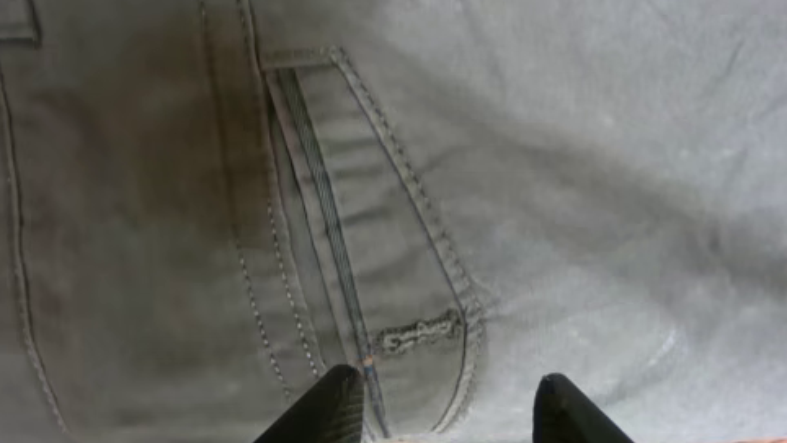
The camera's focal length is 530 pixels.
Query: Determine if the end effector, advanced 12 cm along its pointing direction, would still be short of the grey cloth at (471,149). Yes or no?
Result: no
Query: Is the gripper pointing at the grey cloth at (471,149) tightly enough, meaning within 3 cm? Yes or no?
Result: yes
